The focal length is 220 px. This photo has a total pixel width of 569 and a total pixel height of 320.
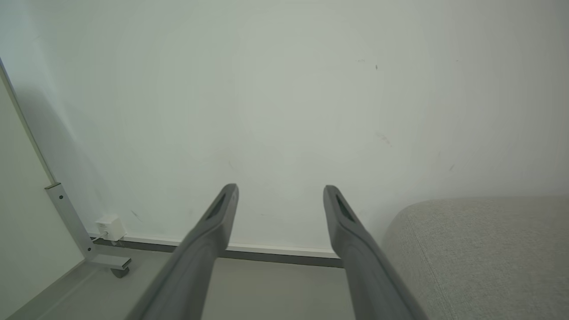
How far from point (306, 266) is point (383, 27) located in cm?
69.4

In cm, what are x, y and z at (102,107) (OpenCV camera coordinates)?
(-57.3, -22.8, 67.9)

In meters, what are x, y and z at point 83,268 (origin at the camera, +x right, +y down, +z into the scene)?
(-0.733, 0.336, 0.777)

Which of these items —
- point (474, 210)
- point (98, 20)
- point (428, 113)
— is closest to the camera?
point (474, 210)

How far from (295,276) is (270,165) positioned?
0.378 meters

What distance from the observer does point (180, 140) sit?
65.5cm

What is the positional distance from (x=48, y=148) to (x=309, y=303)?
3.696 feet

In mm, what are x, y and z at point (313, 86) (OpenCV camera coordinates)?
(77, -216, 508)

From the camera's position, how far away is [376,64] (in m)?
0.458

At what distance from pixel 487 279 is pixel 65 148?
1222 millimetres

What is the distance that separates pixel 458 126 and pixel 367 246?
55.9 centimetres

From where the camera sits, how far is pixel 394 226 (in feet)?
1.417

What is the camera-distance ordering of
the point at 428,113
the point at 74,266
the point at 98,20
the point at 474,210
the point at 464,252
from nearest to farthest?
the point at 464,252 → the point at 474,210 → the point at 428,113 → the point at 98,20 → the point at 74,266

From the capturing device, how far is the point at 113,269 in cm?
77.5

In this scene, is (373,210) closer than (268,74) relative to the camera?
No

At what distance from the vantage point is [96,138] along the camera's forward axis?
0.737m

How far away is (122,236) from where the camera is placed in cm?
89.0

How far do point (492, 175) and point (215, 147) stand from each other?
2.360 ft

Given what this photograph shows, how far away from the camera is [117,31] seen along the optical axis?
0.565 m

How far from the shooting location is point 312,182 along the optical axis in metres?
0.610

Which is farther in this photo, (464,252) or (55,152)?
(55,152)

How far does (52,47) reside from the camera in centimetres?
63.2

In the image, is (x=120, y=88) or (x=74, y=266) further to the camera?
(x=74, y=266)
